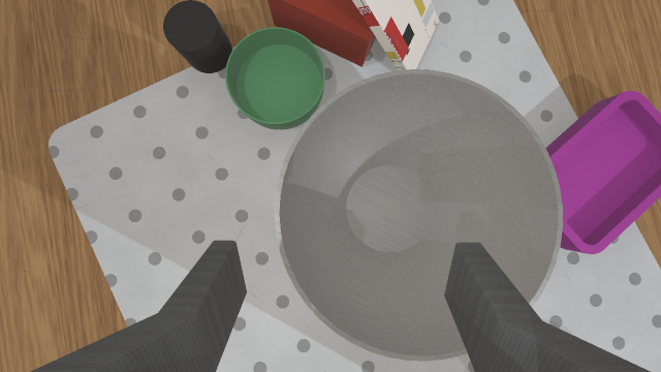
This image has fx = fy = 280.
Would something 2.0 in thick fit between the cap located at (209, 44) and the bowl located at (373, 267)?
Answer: yes
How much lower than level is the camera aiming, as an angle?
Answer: 86 deg
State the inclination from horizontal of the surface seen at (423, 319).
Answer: 65 deg
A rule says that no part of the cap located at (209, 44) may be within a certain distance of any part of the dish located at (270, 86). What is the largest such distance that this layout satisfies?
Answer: 0.3 in
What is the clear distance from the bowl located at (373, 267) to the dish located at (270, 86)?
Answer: 1.2 in
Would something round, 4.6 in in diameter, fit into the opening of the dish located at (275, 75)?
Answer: no
